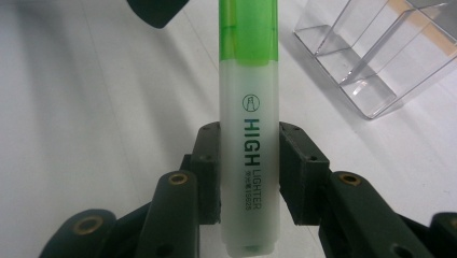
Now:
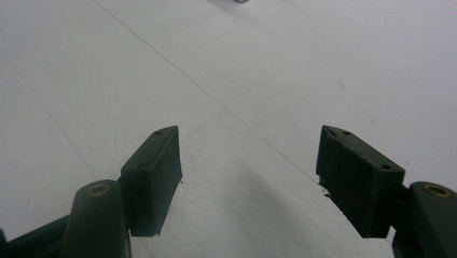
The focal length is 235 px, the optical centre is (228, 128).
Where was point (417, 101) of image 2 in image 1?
out of view
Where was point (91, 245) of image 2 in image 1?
on the gripper
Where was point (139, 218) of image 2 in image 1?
on the gripper
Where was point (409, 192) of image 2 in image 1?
on the gripper
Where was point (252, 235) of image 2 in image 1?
out of view
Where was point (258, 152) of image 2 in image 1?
out of view
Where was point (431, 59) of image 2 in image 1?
out of view
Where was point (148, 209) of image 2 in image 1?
on the gripper
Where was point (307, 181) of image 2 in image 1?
out of view
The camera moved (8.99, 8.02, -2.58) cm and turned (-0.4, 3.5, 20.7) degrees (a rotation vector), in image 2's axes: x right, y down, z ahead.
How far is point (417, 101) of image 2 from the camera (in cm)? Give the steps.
Same point in image 1: out of view, so can't triangulate
Estimated depth: about 18.3 cm
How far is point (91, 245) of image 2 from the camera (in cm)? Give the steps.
Same point in image 1: it moves with the camera, so can't triangulate
Estimated depth: about 4.8 cm
